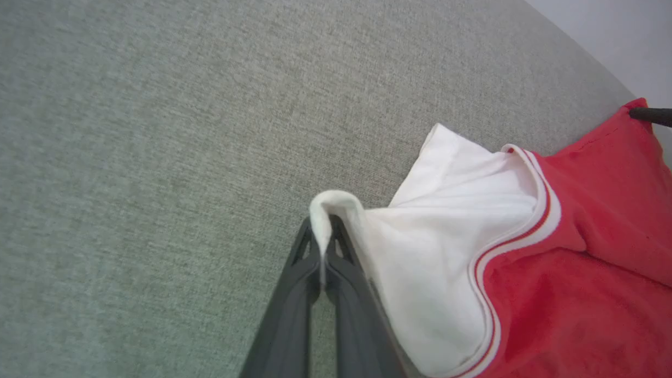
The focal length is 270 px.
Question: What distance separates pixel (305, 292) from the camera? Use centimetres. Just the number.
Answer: 6.8

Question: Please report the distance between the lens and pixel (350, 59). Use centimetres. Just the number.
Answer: 14.2

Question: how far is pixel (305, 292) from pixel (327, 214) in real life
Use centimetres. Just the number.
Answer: 2.9

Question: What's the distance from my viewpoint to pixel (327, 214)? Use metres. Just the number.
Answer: 0.091

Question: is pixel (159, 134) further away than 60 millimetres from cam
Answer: yes

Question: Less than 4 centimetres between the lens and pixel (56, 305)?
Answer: no

